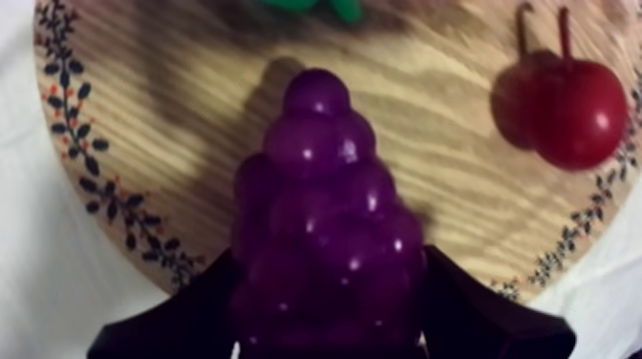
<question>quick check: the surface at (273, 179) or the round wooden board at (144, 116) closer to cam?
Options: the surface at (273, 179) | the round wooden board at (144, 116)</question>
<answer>the surface at (273, 179)</answer>
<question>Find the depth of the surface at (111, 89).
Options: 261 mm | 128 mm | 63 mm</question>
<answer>128 mm</answer>
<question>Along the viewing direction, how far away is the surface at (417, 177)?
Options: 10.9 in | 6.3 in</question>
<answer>6.3 in</answer>
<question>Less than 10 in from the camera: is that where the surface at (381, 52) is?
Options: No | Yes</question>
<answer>Yes</answer>
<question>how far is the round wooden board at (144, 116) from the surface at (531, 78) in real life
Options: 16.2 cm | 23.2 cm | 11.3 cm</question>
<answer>16.2 cm</answer>
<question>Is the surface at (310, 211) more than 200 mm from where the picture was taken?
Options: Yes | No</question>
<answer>No</answer>
